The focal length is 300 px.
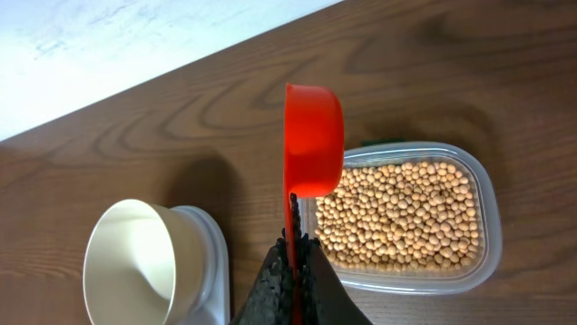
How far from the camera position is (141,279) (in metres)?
0.411

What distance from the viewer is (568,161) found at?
251 millimetres

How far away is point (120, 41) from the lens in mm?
423

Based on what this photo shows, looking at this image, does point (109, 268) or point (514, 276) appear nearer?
point (514, 276)

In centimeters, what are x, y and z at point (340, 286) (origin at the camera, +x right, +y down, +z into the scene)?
(1.2, 2.8, 6.7)

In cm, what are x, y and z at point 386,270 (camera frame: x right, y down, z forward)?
(8.4, 9.2, 25.1)

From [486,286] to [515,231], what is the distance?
0.056 meters

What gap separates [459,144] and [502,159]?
0.123 ft

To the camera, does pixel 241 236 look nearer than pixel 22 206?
Yes

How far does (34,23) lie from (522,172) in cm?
58.8

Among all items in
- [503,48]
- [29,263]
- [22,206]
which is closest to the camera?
[503,48]

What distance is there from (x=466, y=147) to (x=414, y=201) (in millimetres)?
90

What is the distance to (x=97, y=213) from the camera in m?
0.553

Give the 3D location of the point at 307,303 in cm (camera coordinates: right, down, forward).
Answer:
(0.4, 3.3, 6.9)

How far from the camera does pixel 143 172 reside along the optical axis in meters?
0.507

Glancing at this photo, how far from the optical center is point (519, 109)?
0.272m

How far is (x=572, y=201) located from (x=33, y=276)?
2.947 feet

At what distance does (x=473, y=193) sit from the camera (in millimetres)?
227

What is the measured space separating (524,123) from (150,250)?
0.464m

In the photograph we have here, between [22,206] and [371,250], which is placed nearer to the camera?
[371,250]

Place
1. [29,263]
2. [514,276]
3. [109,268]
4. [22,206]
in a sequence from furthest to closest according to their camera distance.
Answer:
[22,206]
[29,263]
[109,268]
[514,276]

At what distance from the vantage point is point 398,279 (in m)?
0.237

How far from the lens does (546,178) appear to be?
256 millimetres
